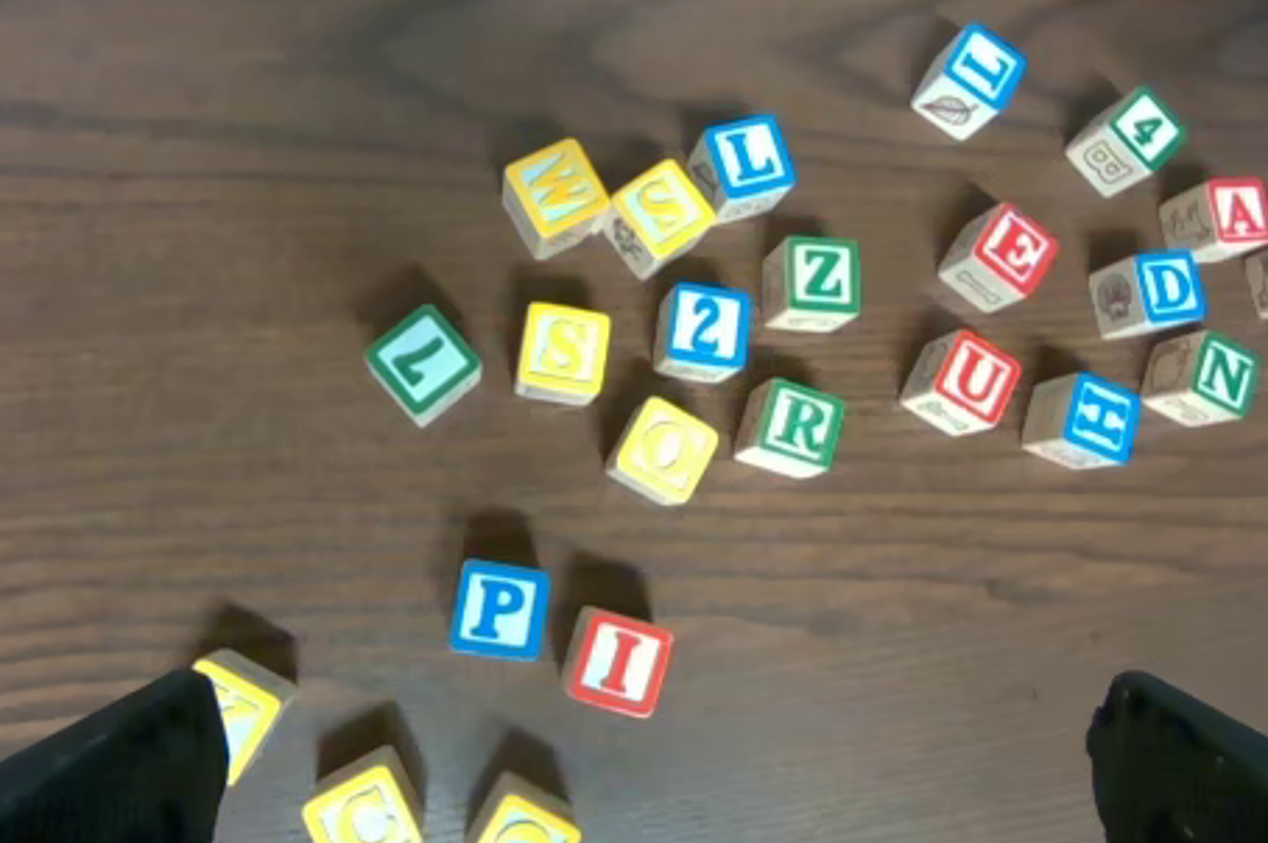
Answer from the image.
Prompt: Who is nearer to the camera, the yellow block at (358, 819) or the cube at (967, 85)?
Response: the yellow block

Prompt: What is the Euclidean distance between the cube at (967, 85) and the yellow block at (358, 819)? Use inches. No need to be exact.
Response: approx. 14 in

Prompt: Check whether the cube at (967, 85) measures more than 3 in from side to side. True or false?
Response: false

